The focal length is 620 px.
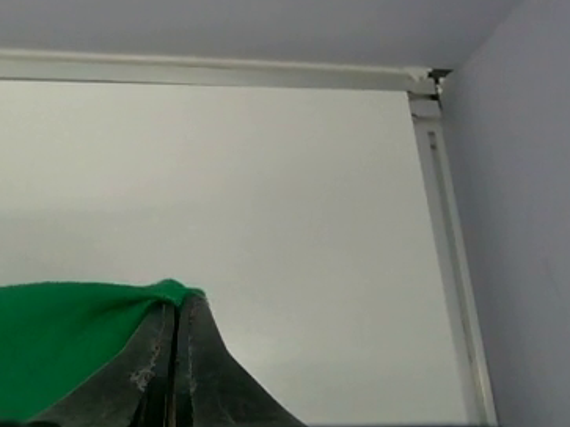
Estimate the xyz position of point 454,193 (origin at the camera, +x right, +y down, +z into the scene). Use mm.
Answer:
(186, -21, 721)

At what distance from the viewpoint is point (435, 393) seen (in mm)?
613

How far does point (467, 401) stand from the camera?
0.64m

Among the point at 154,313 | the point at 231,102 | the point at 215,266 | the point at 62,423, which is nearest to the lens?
the point at 62,423

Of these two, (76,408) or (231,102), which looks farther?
(231,102)

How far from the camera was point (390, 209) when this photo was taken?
2.189ft

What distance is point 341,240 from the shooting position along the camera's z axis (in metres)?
0.64

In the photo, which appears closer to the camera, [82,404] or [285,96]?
[82,404]

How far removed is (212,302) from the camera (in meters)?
0.57

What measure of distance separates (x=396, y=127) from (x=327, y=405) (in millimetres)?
312

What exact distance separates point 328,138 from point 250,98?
94 mm

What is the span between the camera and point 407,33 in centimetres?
67.6

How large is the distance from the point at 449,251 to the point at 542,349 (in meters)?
0.13

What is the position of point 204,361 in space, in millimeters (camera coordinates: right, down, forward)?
(-13, 24, 100)

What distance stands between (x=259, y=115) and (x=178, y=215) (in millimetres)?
146

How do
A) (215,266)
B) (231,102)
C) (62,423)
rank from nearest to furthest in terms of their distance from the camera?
1. (62,423)
2. (215,266)
3. (231,102)

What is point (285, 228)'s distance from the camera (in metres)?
0.62

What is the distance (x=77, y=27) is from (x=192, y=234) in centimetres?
23.0

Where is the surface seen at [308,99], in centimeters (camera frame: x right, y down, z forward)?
(2.4, -12.3, 68.4)

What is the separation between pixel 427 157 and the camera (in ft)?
2.37

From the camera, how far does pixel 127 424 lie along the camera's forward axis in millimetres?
73

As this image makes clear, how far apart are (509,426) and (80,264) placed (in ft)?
1.53
